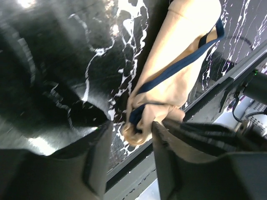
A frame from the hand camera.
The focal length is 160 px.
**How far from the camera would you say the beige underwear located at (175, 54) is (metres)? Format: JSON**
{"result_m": 0.139}

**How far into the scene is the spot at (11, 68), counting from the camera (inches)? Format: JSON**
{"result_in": 3.1}

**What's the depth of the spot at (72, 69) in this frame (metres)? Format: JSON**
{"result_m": 0.101}

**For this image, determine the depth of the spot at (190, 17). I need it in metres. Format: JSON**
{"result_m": 0.123}

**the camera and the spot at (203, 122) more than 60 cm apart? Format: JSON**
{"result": false}

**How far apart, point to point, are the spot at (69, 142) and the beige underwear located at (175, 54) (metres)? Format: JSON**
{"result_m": 0.115}

